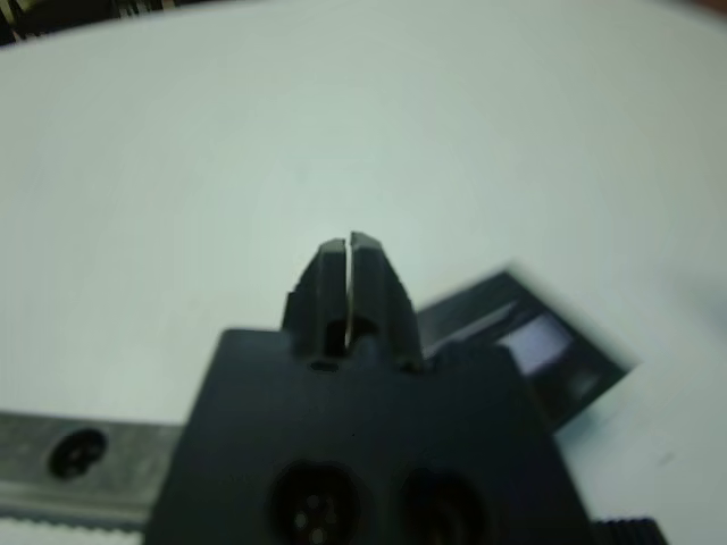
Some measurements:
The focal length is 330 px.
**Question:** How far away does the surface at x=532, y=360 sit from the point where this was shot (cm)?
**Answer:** 11.8 cm

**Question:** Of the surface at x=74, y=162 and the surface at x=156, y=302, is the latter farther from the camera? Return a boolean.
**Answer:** false

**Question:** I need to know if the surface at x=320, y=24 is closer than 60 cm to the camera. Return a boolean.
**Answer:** true

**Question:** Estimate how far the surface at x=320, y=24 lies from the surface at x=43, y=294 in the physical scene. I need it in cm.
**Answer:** 39.3 cm

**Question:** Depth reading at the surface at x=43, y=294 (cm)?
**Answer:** 16.4 cm

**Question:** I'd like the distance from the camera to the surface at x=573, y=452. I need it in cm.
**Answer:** 11.6 cm

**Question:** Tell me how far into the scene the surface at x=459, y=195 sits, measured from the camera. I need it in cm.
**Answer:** 20.0 cm

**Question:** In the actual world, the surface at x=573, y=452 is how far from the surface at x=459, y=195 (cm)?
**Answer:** 13.8 cm

